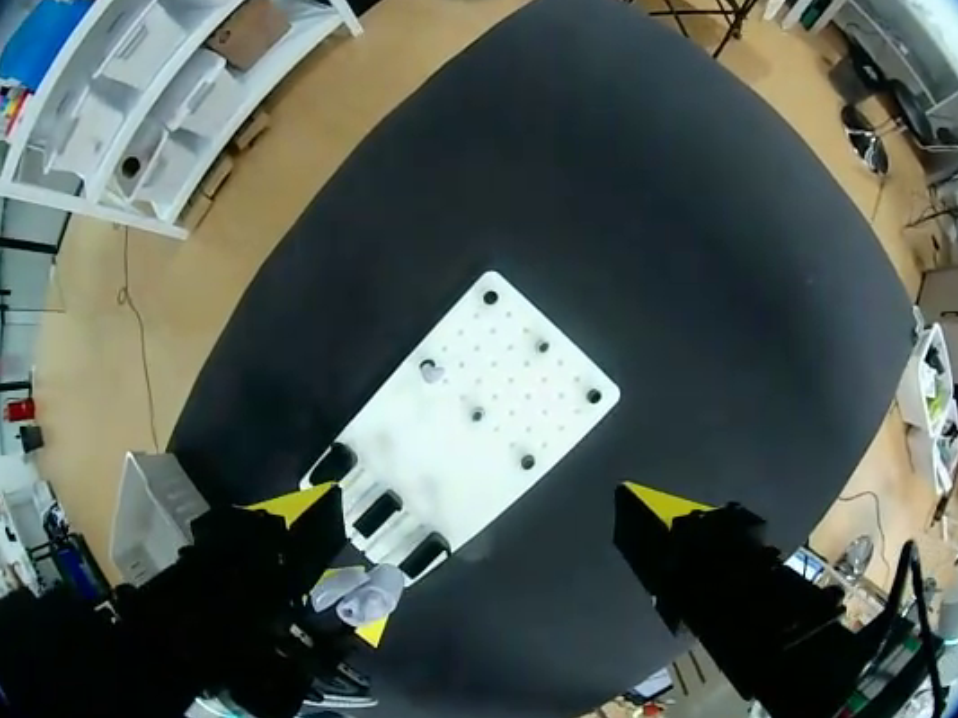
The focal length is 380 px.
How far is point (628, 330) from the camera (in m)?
0.316
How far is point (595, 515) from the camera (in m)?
0.324
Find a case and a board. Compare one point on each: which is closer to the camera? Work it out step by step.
Case: at (360, 601), depth ≈ 18.2 cm
Board: at (484, 396), depth ≈ 32.4 cm
Comparison: 18.2 < 32.4
Answer: case
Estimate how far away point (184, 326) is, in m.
1.219
